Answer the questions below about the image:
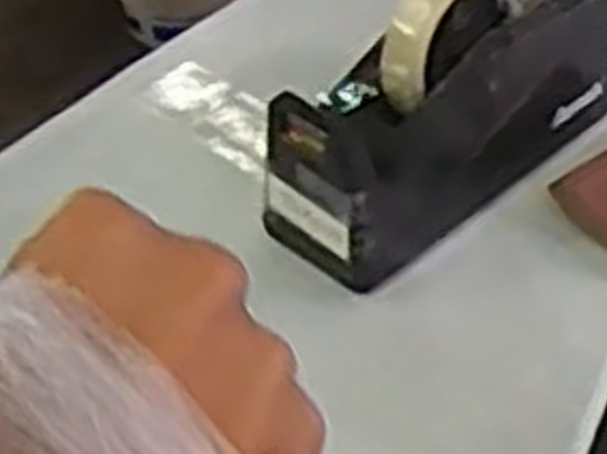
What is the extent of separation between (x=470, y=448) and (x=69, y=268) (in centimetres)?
38.9

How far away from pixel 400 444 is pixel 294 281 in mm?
121

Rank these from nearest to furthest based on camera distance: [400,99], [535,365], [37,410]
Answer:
[37,410] → [535,365] → [400,99]

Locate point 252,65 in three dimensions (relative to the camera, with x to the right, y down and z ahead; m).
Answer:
(-0.032, -0.102, 0.880)

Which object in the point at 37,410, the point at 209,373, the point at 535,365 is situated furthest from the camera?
the point at 535,365

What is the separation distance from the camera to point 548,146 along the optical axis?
0.766 meters

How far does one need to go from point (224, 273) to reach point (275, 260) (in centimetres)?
46.3

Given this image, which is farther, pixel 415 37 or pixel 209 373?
pixel 415 37

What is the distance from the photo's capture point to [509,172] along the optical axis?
756 mm

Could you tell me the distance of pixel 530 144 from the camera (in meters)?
0.755

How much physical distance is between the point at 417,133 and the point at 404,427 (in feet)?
0.498

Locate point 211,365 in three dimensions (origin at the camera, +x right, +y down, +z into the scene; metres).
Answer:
(-0.017, 0.025, 0.257)

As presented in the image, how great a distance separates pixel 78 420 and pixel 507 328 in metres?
0.450

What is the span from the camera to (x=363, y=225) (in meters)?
0.679

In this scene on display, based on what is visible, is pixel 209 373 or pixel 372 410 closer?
pixel 209 373

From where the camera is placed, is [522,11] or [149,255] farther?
[522,11]

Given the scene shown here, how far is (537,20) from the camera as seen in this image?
2.328 feet

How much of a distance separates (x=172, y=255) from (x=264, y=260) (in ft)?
1.540

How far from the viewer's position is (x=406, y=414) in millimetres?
644

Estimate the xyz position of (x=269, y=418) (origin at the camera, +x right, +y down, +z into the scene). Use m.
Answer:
(-0.007, 0.037, 0.267)

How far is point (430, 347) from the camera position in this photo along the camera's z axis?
0.668m

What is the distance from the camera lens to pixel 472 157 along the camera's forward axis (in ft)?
2.357

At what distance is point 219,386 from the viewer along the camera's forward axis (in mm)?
258
